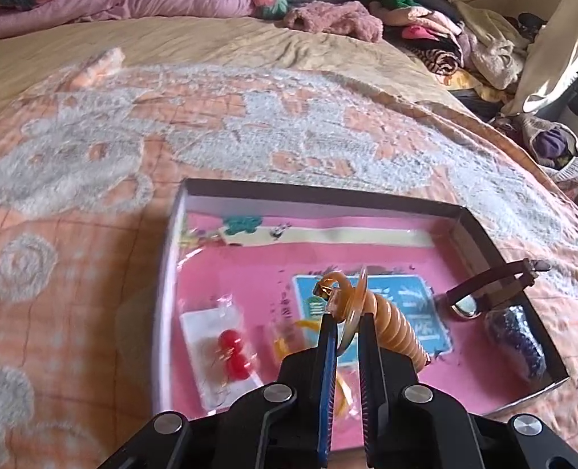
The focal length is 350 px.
depth reading for the spot at (200, 322) (centimeters) = 22.5
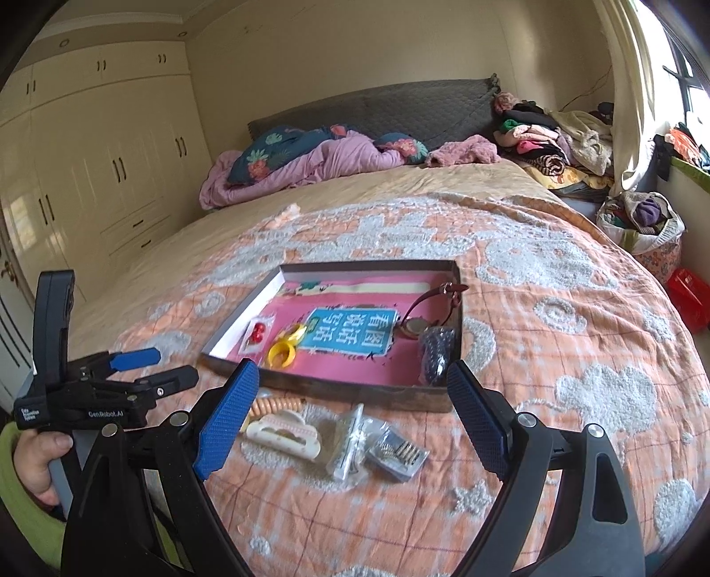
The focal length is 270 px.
depth reading for the spot at (335, 77) (centimeters) = 178.7
